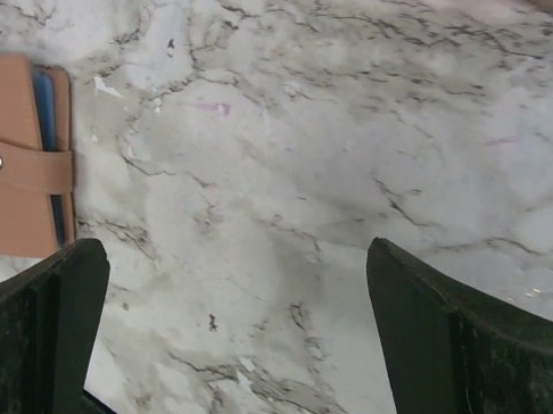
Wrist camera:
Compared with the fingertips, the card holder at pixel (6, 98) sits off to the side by 12 centimetres left.
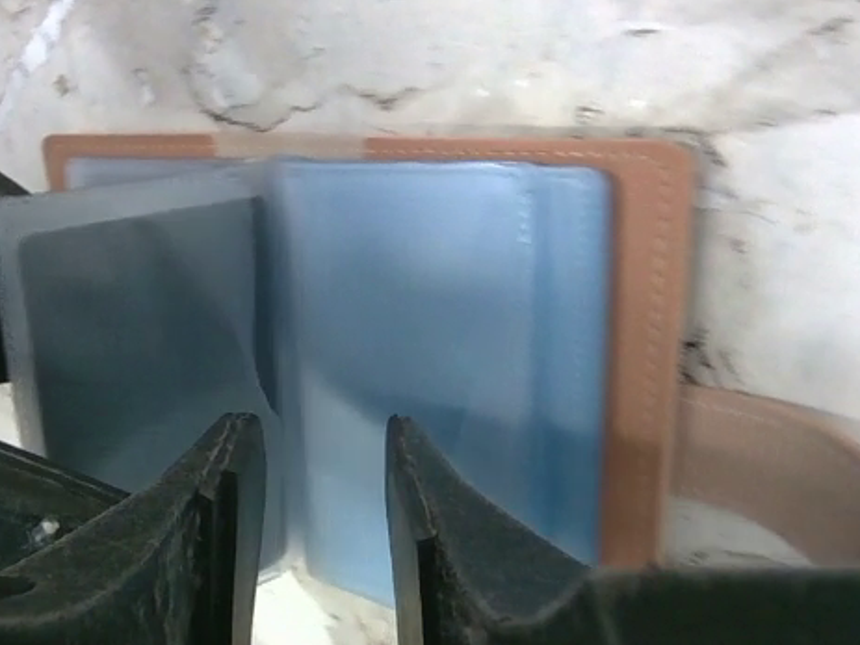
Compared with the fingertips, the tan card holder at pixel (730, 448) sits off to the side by 7 centimetres right.
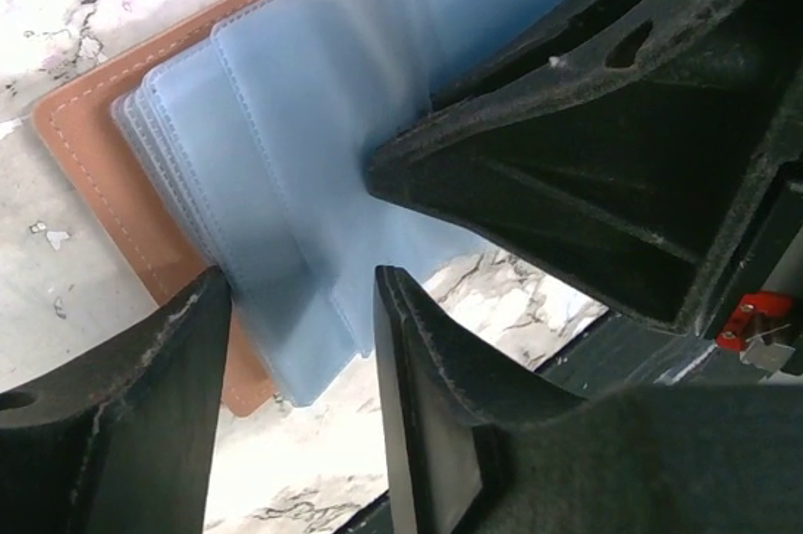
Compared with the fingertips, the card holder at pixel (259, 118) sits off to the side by 1 centimetre left.
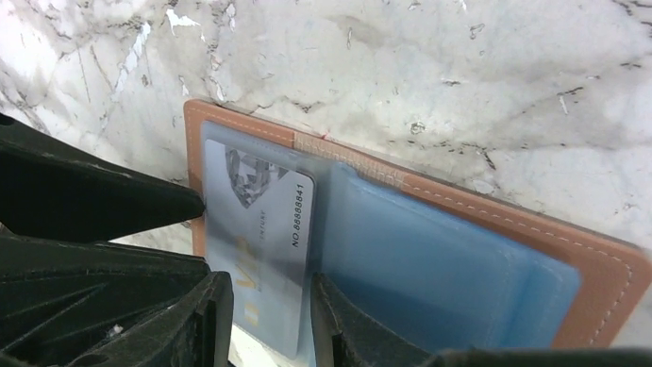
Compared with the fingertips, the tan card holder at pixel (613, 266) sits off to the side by 8 centimetres right.
